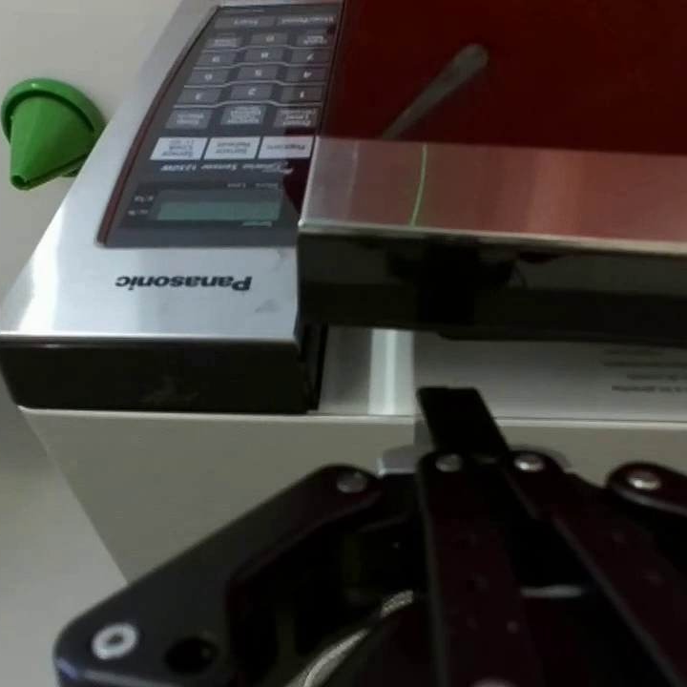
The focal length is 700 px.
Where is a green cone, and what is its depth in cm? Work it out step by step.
Position in the image: (52, 117)
Endpoints: (47, 79), (60, 175)
Size in the image = sqrt((60 - 47)^2 + (175 - 79)^2) = 97 px
Actual size: about 6.2 cm
Depth = focal length * actual size / size in the image = 700 * 6.2 / 97 = 44.7 cm
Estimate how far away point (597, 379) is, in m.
0.20
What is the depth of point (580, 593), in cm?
9.4
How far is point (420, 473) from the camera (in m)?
0.12
